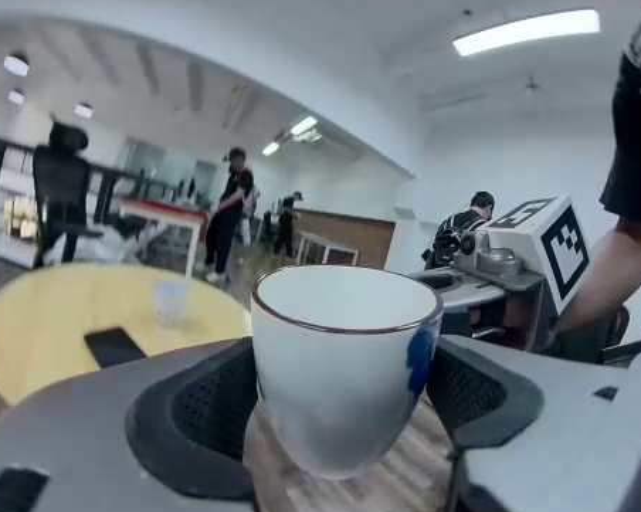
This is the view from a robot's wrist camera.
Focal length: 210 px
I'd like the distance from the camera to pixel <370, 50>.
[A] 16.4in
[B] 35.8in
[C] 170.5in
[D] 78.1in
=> [D] 78.1in
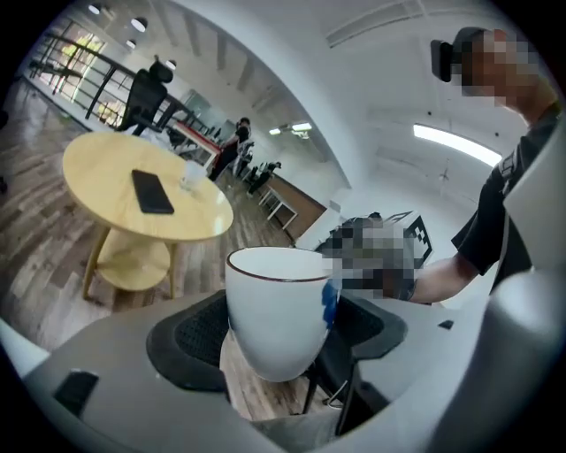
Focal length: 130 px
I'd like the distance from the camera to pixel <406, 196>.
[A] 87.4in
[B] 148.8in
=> [A] 87.4in
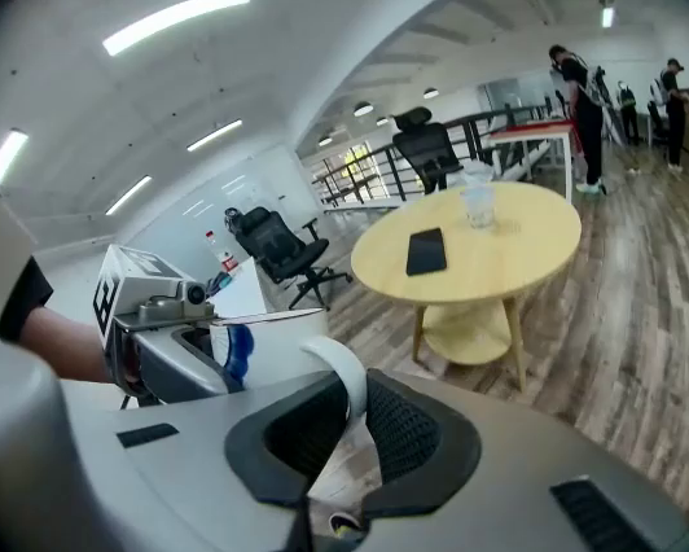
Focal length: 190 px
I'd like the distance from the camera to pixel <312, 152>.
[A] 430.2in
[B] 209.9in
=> [B] 209.9in
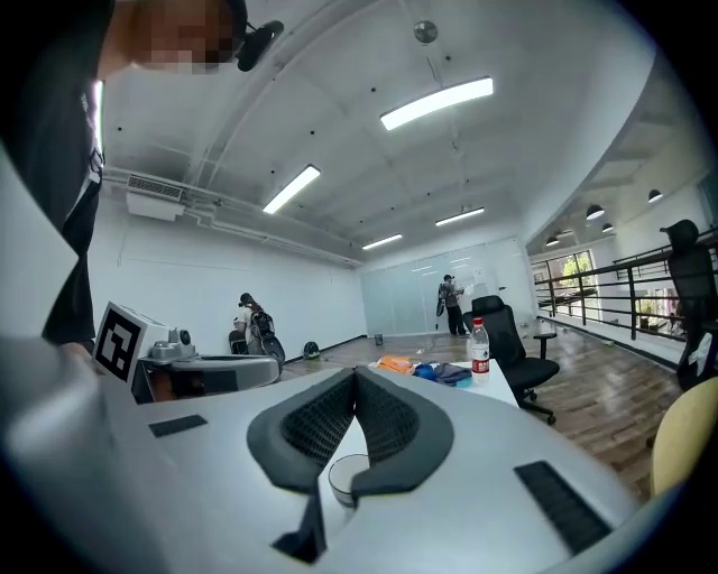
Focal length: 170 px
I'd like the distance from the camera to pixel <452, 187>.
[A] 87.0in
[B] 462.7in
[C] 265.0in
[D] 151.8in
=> [D] 151.8in
